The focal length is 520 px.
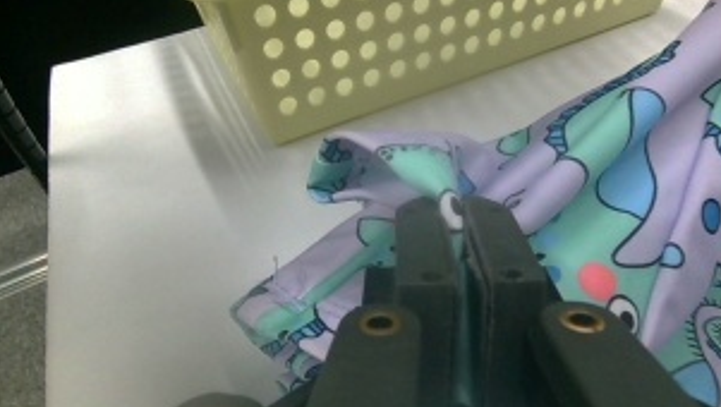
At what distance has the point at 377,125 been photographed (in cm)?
27.4

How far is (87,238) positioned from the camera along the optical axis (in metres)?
0.242

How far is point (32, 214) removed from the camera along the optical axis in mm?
1378

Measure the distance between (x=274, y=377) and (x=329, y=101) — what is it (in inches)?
5.54

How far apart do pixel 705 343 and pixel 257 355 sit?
0.150m

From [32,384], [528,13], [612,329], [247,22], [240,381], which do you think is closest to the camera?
[612,329]

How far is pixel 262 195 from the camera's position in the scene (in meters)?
0.247

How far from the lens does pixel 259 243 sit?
225 millimetres

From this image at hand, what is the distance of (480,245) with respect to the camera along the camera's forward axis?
87 millimetres

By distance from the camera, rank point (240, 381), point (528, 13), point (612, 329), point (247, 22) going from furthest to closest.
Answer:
point (528, 13) → point (247, 22) → point (240, 381) → point (612, 329)

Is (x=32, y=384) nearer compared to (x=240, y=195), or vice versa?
(x=240, y=195)

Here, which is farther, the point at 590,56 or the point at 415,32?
the point at 590,56

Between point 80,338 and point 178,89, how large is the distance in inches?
6.87

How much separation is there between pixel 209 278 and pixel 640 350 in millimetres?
180

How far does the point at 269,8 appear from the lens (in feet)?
0.730

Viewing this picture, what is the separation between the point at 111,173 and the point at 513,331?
25.0cm

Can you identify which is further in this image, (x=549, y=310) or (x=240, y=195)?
(x=240, y=195)

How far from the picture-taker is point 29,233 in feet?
4.347

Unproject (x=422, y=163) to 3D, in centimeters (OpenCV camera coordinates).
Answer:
(1.6, -1.0, 12.9)

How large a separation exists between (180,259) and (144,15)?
42.14 inches

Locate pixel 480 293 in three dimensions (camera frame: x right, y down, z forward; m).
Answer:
(0.019, 0.014, 0.081)

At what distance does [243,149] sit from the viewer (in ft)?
0.900

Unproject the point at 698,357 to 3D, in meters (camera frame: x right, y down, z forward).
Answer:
(0.107, 0.049, 0.155)
